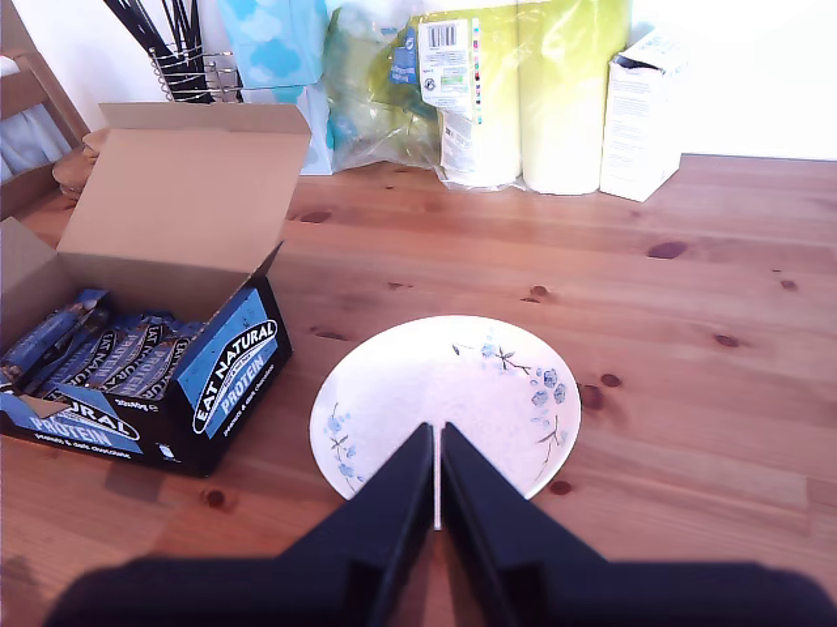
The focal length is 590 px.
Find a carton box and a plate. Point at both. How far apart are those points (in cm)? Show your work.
Carton box: pixel (144, 327), depth ≈ 56.7 cm
Plate: pixel (445, 392), depth ≈ 47.2 cm
Gap in the image plane ≈ 28.9 cm
Depth gap = 56.7 − 47.2 = 9.5 cm
Straight-line distance = √(gap in the image plane² + depth gap²) = √(28.9² + 9.5²) = 30.4 cm
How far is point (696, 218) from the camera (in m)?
0.63
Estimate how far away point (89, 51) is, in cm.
91.0
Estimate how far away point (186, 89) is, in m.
0.87
